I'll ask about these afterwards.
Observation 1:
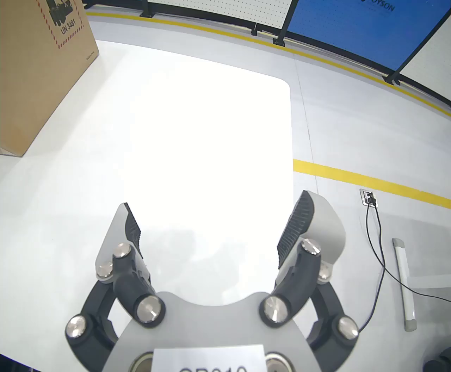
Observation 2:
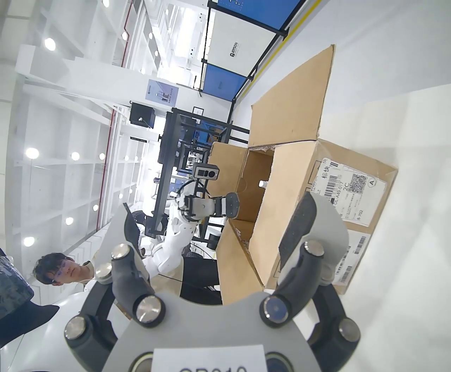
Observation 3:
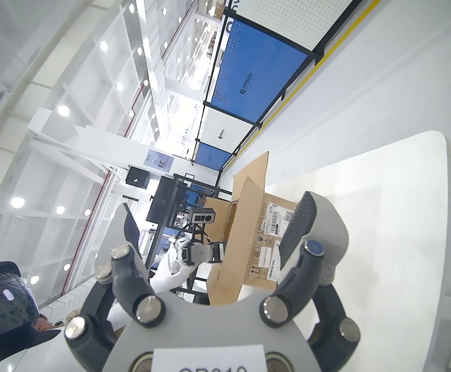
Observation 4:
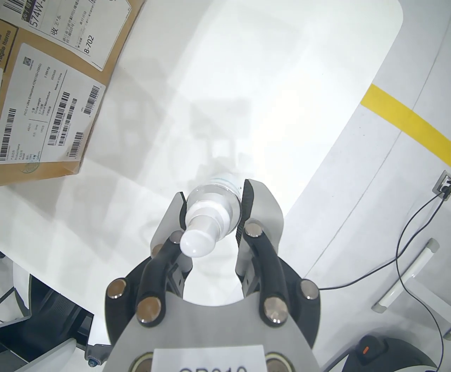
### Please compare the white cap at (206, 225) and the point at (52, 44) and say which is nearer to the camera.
The white cap at (206, 225).

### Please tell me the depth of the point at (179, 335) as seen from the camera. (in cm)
Around 5.3 centimetres.

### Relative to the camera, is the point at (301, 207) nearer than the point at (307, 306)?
No.

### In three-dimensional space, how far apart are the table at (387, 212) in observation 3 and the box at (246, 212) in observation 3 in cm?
Around 26.4 centimetres.

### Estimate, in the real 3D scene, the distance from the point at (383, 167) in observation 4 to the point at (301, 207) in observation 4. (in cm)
Around 42.6 centimetres.

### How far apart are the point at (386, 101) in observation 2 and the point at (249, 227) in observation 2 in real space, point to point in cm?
Around 39.4 centimetres.

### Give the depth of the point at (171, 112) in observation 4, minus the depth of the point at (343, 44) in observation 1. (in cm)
-153.5 centimetres.

